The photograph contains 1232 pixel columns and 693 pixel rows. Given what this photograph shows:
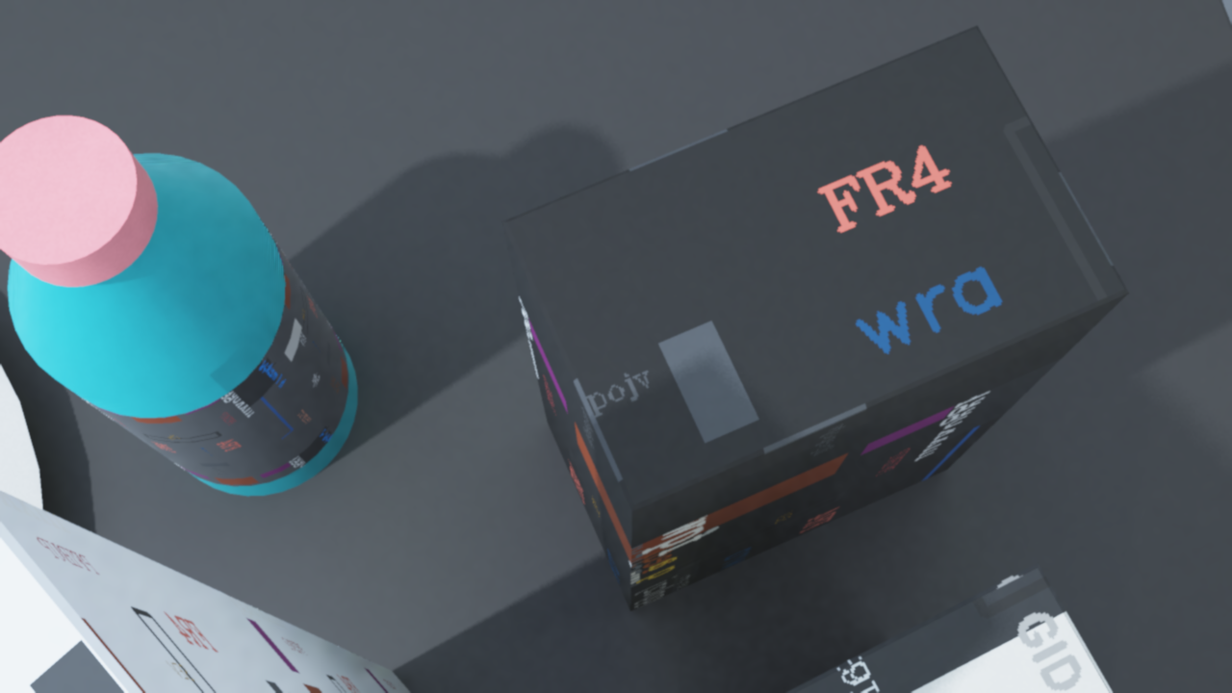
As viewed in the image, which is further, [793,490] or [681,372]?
[793,490]

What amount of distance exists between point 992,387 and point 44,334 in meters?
0.197

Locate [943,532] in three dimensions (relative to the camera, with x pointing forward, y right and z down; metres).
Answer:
(0.422, 0.093, 0.053)

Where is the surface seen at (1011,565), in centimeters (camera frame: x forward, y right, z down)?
(42.0, 11.1, 6.1)

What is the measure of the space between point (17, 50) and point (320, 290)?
4.99 inches

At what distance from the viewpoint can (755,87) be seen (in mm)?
461

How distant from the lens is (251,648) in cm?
22.1

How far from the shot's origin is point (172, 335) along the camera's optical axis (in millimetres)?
309

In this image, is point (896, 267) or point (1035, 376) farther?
point (1035, 376)

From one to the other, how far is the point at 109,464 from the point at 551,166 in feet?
0.513

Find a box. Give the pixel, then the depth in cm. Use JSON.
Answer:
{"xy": [803, 310], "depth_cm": 27.0}

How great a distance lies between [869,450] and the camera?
32.0cm

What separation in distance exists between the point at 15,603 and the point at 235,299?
0.181m

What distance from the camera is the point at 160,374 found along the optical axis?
31.5 cm

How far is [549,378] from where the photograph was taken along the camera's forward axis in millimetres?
336

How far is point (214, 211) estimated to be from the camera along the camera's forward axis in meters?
0.316

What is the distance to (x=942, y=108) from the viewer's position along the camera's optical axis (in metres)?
0.281

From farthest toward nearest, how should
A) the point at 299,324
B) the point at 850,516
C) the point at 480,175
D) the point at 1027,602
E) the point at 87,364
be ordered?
the point at 480,175
the point at 850,516
the point at 299,324
the point at 87,364
the point at 1027,602
